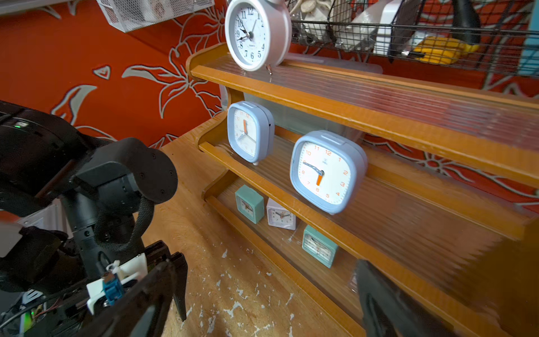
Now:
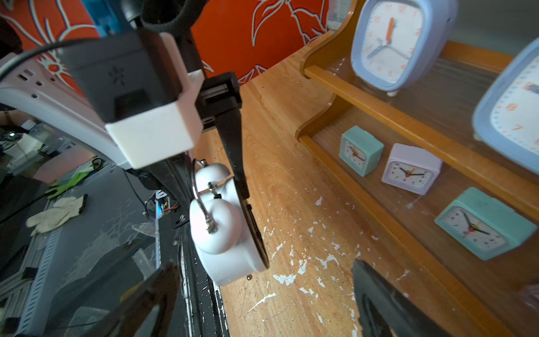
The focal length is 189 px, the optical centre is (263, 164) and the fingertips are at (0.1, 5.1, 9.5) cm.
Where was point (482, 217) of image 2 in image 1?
[318, 238]
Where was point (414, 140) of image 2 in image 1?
[268, 195]
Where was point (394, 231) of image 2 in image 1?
[279, 264]
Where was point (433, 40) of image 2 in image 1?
[264, 135]
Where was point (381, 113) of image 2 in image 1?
[249, 178]
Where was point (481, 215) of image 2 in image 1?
[318, 237]
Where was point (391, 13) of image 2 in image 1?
[243, 117]
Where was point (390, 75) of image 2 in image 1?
[252, 152]
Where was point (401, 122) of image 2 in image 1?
[260, 183]
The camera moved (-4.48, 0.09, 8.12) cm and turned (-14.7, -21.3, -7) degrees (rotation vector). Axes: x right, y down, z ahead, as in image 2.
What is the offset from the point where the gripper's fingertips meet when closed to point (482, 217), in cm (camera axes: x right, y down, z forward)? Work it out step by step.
Same point in image 1: (318, 238)
Lens distortion: small
With the camera's turn undone = (318, 238) rotated by (14.7, 21.3, 7) degrees = (391, 206)
Disparity in x = 391 − 482 = -91 px
Pixels from centre = 391 − 263 = 128 px
Depth = (focal length × move right − pixels from centre × move ahead) ÷ disparity = (189 × (-4.48) − 128 × 8.12) ÷ (-91) = (-846.72 − 1039.36) ÷ (-91) = -1886.08 ÷ (-91) = 20.7 cm
Right of the camera ≈ 24.1 cm
Down from the camera ≈ 5.5 cm
Offset = (right, down, depth) − fingertips = (24.1, 5.5, 20.7) − (0.1, 5.1, 9.5) = (24.0, 0.4, 11.2) cm
Would closing now pinch that exact spot? no
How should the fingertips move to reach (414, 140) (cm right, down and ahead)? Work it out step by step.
Same point in image 1: (268, 195)
Lens distortion: small
With the camera's turn undone = (268, 195) rotated by (14.7, 21.3, 7) degrees = (341, 151)
Disparity in x = 341 − 414 = -73 px
Pixels from centre = 341 − 263 = 78 px
Depth = (focal length × move right − pixels from centre × move ahead) ÷ disparity = (189 × (-4.48) − 78 × 8.12) ÷ (-73) = (-846.72 − 633.36) ÷ (-73) = -1480.08 ÷ (-73) = 20.3 cm
Right of the camera ≈ 16.3 cm
Down from the camera ≈ -2.4 cm
Offset = (right, down, depth) − fingertips = (16.3, -2.4, 20.3) − (0.1, 5.1, 9.5) = (16.2, -7.5, 10.8) cm
Would closing now pinch that exact spot? no
